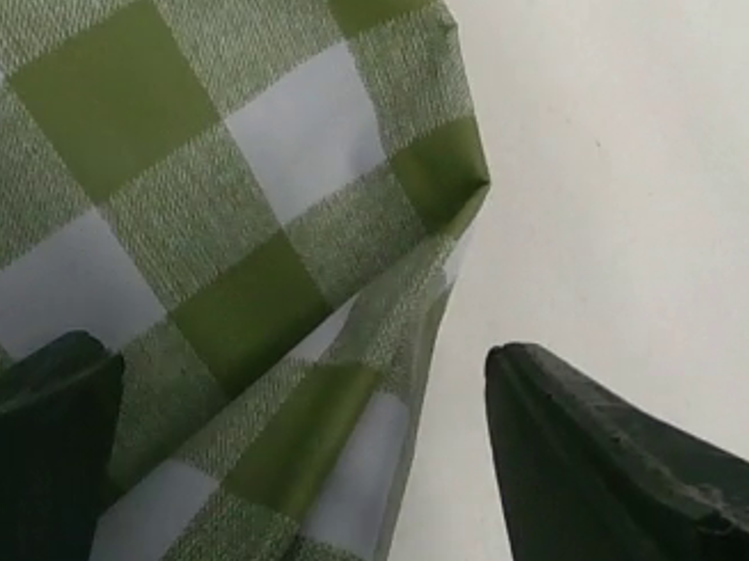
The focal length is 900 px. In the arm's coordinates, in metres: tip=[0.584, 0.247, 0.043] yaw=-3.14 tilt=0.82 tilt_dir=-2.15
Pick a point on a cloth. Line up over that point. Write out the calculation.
Cloth: at (14, 19)
Where the gripper would land: (285, 355)
Error right in the image ≈ -0.040 m
Error up in the image ≈ 0.054 m
Image right, in the arm's axes = (cos(yaw), sin(yaw)) = (cos(-3.14), sin(-3.14)) = (-1.000, -0.002)
Image up, in the arm's axes = (-sin(yaw), cos(yaw)) = (0.002, -1.000)
Move = error right · image right + error up · image up = -0.040 · (-1.000, -0.002) + 0.054 · (0.002, -1.000) = (0.040, -0.054) m
New position = tip + move = (0.584, 0.247) + (0.040, -0.054) = (0.624, 0.193) m
Length of the move = √(0.040² + (-0.054)²) = 0.067 m
Lined up before moving (within 0.02 m)? 0.067 ≥ 0.02, so no
